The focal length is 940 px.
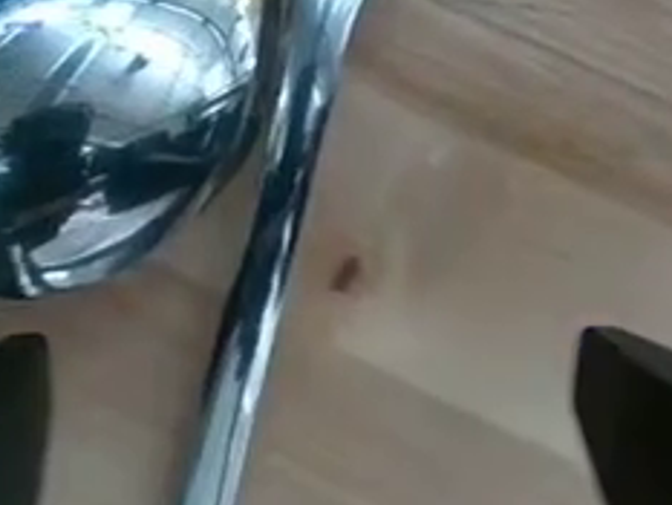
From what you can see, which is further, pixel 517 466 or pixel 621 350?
pixel 517 466

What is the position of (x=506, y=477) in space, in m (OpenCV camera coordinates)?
(0.022, 0.030, 0.128)

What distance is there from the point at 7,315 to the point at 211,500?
3.6 centimetres

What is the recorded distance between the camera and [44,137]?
0.095 m

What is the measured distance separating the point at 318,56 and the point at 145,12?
0.067ft

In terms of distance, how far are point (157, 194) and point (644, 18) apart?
6.2 cm

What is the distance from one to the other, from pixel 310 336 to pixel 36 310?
3.5 cm

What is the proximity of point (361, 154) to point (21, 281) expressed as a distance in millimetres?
43

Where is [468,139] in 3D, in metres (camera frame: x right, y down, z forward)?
(0.016, -0.014, 0.116)

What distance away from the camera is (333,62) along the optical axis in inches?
4.23

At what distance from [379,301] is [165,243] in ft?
0.091

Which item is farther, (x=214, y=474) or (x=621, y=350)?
(x=214, y=474)

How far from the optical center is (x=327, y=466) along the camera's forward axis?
0.409 feet

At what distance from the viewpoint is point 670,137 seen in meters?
0.119

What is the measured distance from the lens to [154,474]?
122 mm

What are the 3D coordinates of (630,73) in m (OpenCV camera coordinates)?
(0.035, -0.022, 0.116)

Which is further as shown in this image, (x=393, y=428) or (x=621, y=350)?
(x=393, y=428)

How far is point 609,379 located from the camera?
0.100 metres

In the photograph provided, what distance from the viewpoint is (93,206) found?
9.8cm

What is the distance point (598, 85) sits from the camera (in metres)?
0.116

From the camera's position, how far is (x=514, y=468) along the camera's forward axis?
128 mm
